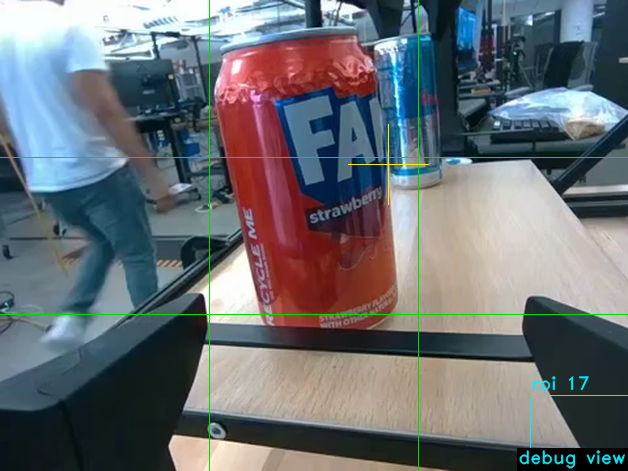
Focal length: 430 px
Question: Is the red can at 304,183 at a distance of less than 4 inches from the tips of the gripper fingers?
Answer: yes

